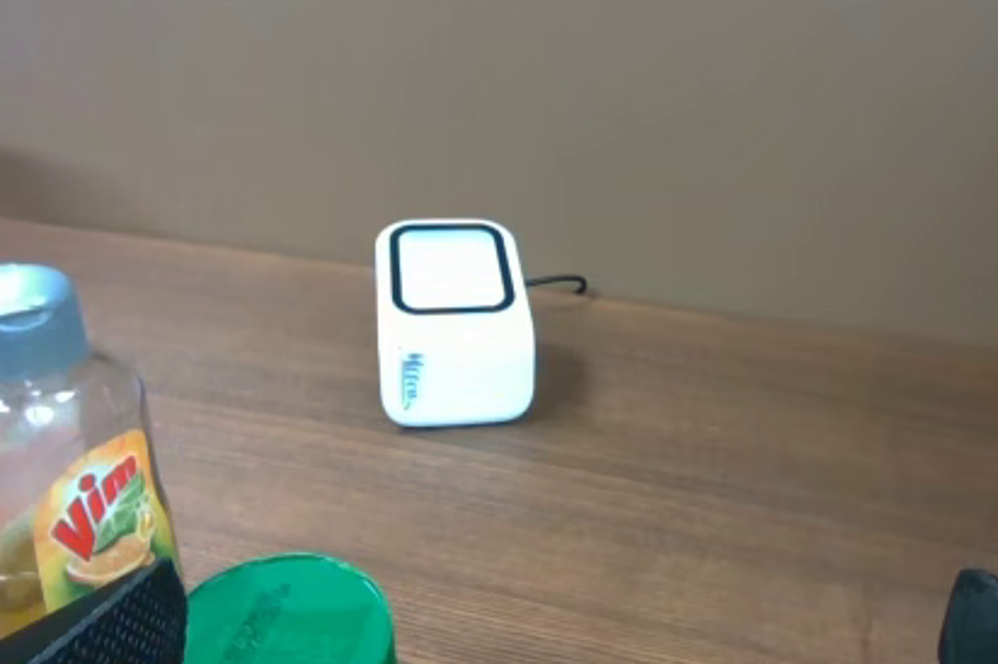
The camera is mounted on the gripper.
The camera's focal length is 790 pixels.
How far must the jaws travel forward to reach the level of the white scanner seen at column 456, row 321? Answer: Around 13.2 inches.
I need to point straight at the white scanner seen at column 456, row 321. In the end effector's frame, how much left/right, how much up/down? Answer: 2.5 inches to the left, then 4.6 inches down.
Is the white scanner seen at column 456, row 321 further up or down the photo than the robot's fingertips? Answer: Up.
